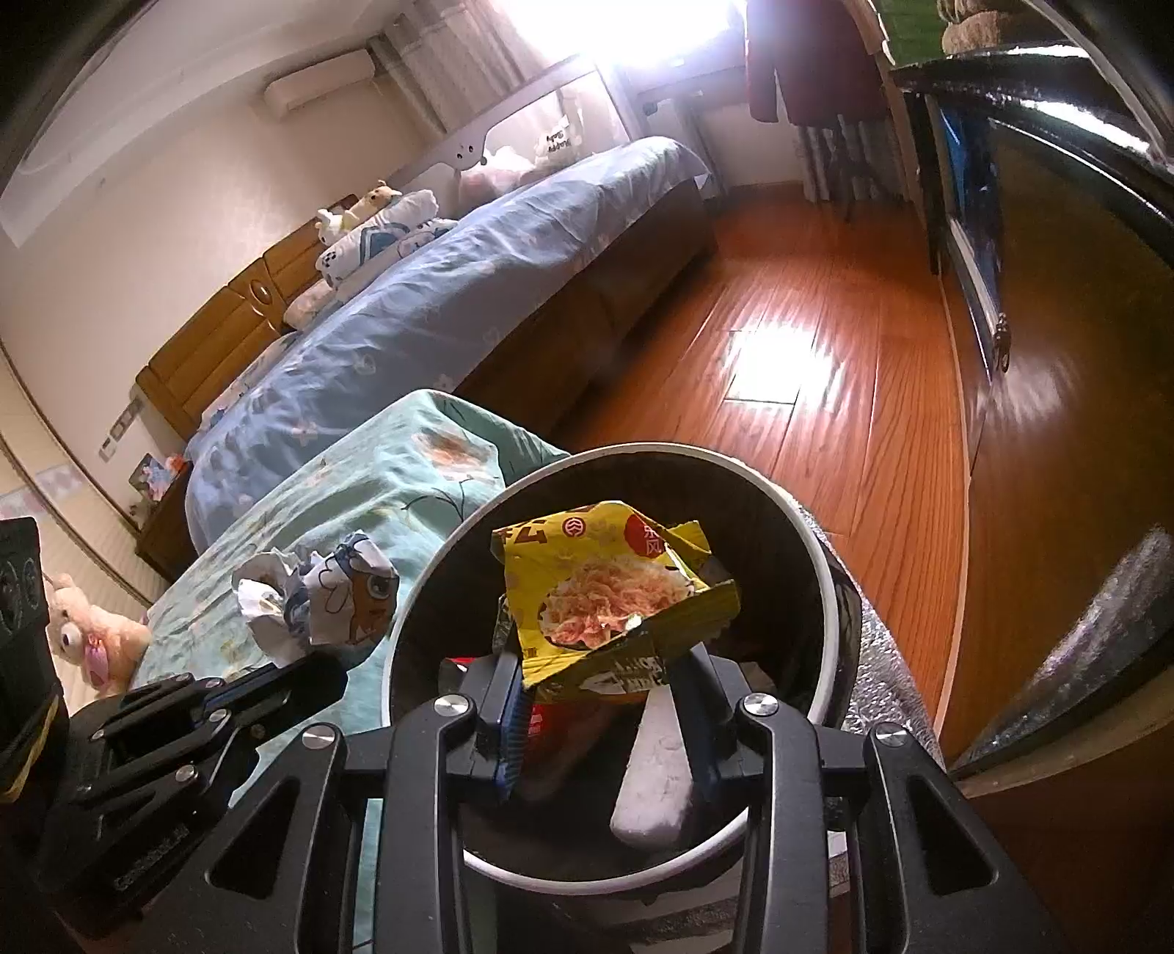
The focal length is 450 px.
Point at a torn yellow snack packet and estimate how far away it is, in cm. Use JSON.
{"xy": [609, 597], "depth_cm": 9.6}
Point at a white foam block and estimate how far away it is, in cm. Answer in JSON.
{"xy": [658, 780], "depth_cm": 14.1}
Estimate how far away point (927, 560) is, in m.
0.516
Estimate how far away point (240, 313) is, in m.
1.672
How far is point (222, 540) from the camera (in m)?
0.398
